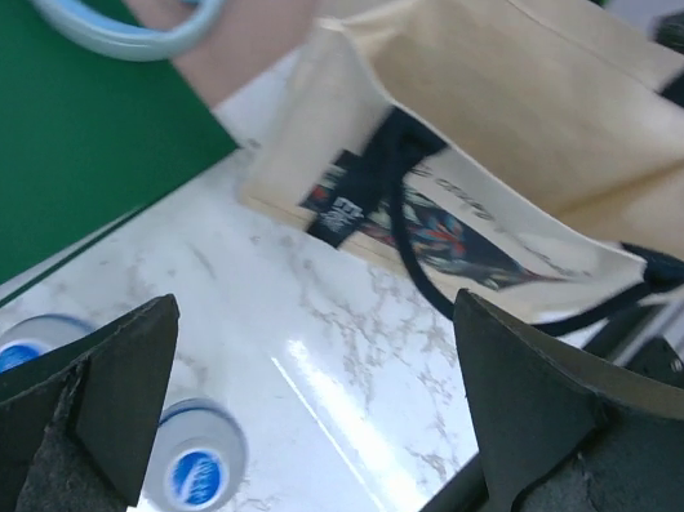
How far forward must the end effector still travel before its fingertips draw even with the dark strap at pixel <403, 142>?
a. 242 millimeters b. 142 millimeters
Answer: b.
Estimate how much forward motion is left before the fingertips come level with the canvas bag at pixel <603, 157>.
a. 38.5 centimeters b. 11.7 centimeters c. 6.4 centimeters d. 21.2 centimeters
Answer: d.
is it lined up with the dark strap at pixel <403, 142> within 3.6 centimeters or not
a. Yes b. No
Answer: b.
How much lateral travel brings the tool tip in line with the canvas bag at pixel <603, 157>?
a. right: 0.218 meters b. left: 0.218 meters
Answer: a.
